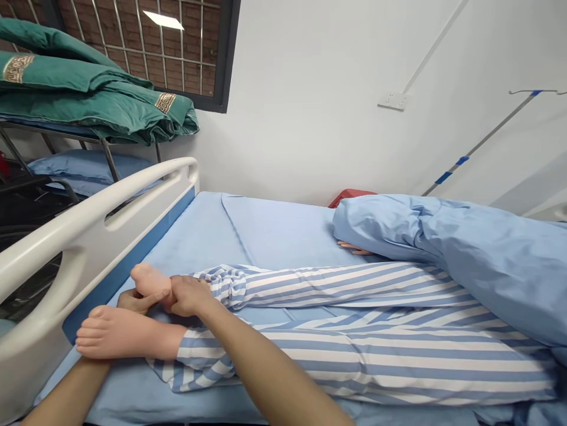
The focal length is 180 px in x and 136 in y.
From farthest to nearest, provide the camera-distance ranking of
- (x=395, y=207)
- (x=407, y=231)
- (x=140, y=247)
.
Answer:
(x=395, y=207) > (x=407, y=231) > (x=140, y=247)

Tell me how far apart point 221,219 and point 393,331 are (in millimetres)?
646

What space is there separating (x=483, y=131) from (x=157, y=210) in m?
1.894

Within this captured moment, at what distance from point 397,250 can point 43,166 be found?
1845mm

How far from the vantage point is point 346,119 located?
3.854 feet

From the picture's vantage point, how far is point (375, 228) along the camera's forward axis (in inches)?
26.42

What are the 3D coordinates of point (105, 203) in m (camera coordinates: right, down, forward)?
(-0.325, -0.024, 0.287)

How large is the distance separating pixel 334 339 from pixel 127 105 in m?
1.183

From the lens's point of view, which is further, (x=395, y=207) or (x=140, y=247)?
(x=395, y=207)

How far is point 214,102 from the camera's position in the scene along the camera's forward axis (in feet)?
3.566

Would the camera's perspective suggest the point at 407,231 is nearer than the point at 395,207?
Yes

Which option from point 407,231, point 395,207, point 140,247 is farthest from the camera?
point 395,207

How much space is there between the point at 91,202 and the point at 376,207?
775mm

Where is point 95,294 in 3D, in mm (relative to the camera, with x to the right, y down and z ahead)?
(-365, 210, 305)

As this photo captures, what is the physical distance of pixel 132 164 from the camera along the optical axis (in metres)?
1.132

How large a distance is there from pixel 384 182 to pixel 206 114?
1406 mm

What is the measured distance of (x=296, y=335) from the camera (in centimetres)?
35.5

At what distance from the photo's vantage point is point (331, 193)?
1373 mm

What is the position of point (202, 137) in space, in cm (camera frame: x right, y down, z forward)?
(-55.0, -67.0, 116.0)

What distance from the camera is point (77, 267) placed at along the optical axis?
0.849 feet

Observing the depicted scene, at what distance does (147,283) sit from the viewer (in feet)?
0.982

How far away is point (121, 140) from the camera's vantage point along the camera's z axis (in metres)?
0.745
